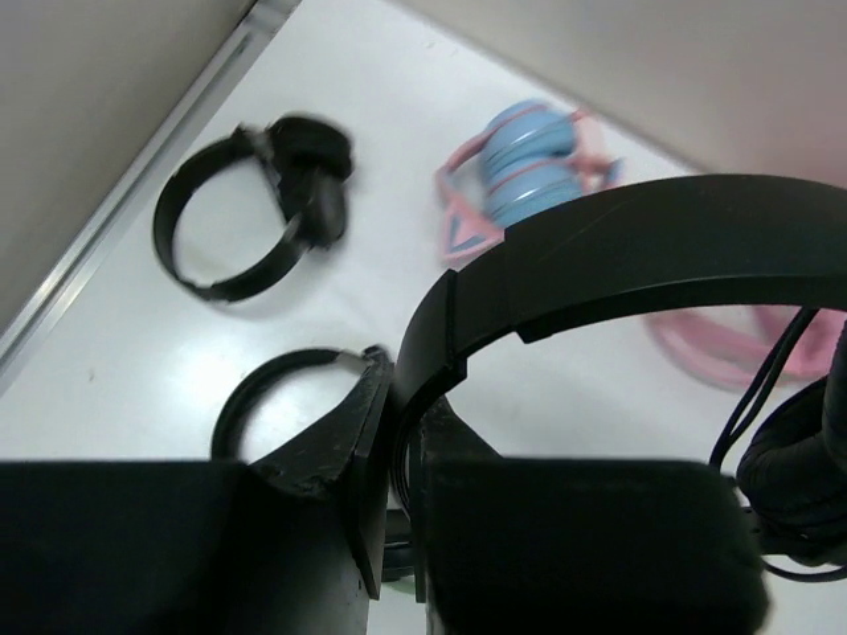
Prompt: If this photo were flipped horizontally, left to right, would the headphones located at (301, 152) be on the right or left side of the black boom headset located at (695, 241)?
Response: right

Prompt: Looking from the camera, where would a wedge on the black boom headset stop it from drifting sideways into the headphones, right or left?
Response: left

